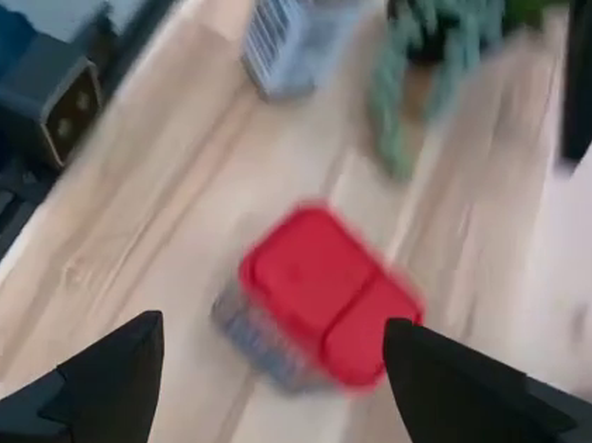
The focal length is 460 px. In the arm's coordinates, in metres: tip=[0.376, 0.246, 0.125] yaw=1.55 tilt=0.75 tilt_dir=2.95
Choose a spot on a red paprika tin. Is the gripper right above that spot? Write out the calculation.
Red paprika tin: pixel (305, 307)
Spot straight below the gripper: (215, 388)
Error right in the image ~ 0.021 m
Error up in the image ~ 0.019 m
Image right, in the arm's axes = (cos(yaw), sin(yaw)) = (cos(1.55), sin(1.55)) = (0.021, 1.000)
Image up, in the arm's axes = (-sin(yaw), cos(yaw)) = (-1.000, 0.021)
Move = error right * image right + error up * image up = 0.021 * (0.021, 1.000) + 0.019 * (-1.000, 0.021) = (-0.019, 0.021) m
New position = tip + move = (0.376, 0.246) + (-0.019, 0.021) = (0.357, 0.267) m
Distance to move = sqrt((-0.019)**2 + 0.021**2) = 0.028 m
Lined up (within 0.02 m)? 0.028 >= 0.02, so no
